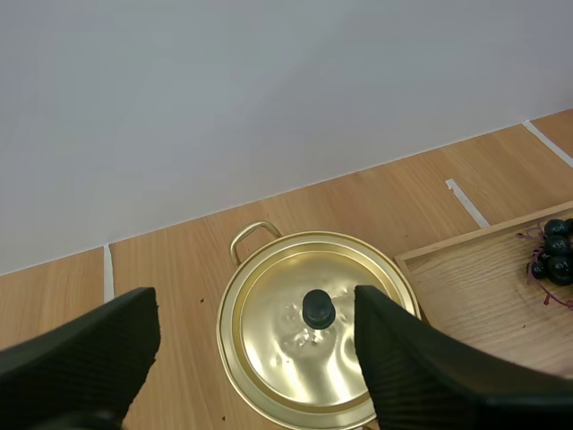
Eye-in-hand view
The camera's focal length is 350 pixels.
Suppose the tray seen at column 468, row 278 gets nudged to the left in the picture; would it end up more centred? yes
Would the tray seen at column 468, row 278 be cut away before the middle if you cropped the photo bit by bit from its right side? yes
